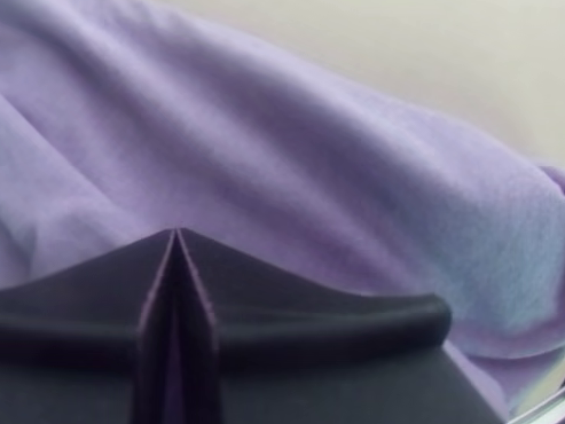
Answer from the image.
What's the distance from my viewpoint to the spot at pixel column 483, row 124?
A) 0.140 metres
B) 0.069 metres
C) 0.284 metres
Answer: A)
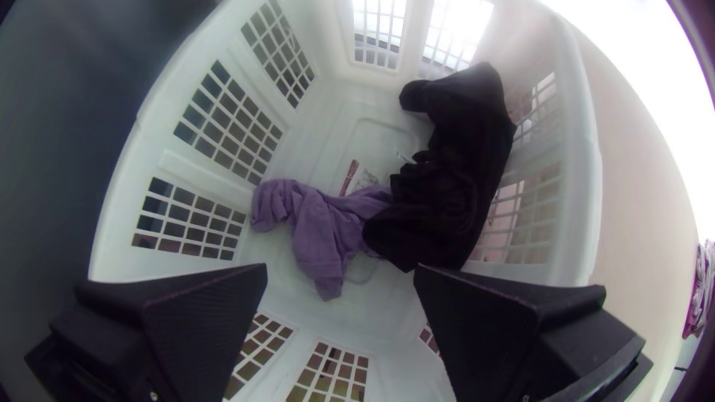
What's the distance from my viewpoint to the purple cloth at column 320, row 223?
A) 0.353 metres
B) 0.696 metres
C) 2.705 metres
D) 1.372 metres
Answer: A)
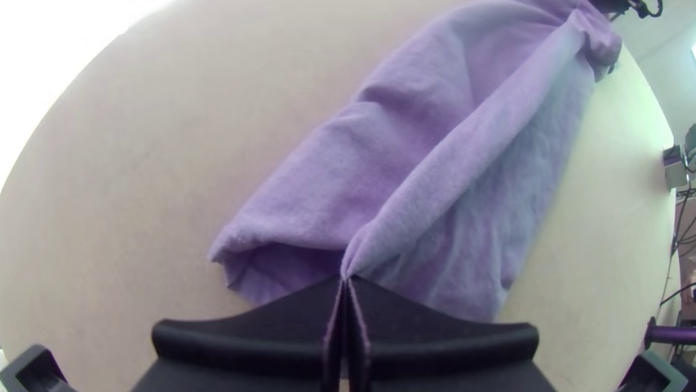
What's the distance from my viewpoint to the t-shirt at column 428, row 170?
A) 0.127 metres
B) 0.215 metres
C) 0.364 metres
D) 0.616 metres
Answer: A)
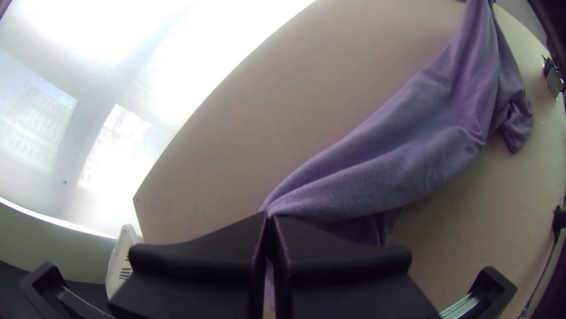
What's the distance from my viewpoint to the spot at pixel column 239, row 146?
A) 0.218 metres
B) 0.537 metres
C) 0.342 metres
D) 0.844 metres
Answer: C)
